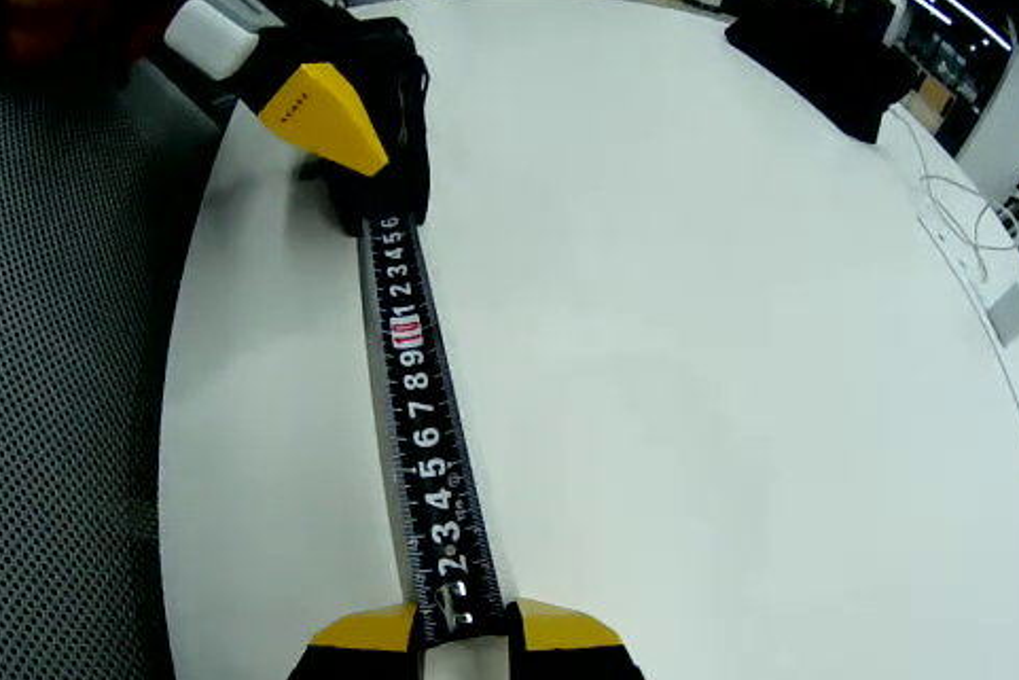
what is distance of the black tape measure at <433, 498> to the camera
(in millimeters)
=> It's 131 millimeters away.
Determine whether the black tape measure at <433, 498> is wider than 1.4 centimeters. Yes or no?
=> yes
